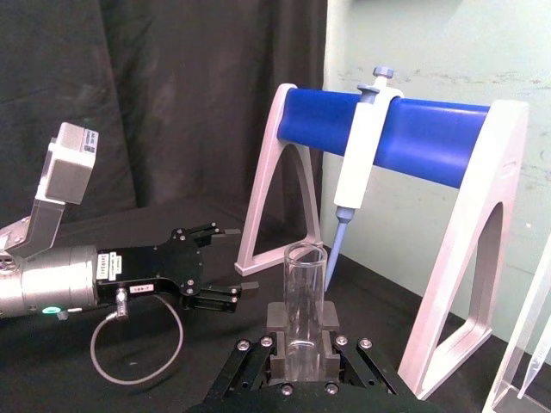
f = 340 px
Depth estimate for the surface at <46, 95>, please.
57.0 centimeters

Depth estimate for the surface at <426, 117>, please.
30.5 centimeters

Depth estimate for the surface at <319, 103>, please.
40.6 centimeters

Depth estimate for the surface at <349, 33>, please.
78.5 centimeters

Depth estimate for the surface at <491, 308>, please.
36.8 centimeters

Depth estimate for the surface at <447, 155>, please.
29.0 centimeters

